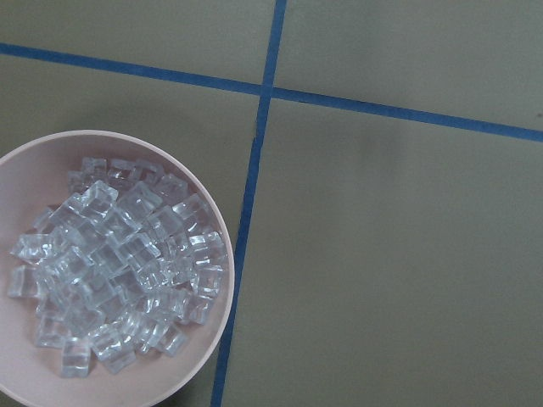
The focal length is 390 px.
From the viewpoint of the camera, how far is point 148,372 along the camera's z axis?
0.315 m

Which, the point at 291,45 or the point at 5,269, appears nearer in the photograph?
the point at 5,269

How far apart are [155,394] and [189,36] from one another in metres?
0.305

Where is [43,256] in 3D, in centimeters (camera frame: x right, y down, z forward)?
(-18.1, 4.3, 31.0)

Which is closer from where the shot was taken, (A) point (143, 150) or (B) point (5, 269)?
(A) point (143, 150)

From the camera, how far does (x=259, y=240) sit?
369 mm

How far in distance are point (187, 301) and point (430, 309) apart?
228 mm

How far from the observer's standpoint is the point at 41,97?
0.364 metres

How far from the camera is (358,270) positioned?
1.220 feet

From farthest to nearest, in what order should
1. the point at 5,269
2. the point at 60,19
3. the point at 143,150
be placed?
the point at 60,19 → the point at 5,269 → the point at 143,150

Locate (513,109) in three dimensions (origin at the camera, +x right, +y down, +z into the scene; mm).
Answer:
(229, -88, 372)

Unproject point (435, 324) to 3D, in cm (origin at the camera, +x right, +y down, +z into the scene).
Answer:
(15.5, 11.6, 37.4)

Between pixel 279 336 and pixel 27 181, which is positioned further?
pixel 279 336

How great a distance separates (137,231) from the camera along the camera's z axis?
309 mm

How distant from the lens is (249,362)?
37.0cm

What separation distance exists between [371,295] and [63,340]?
27.0 centimetres

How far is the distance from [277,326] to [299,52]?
0.258 m

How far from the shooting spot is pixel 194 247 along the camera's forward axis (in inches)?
12.40

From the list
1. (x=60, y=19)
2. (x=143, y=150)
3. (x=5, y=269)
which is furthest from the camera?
(x=60, y=19)

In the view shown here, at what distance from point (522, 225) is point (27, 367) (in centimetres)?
44.5

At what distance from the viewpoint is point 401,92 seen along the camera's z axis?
370mm

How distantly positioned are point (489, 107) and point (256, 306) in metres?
0.291

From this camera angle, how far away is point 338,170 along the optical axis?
1.215 ft
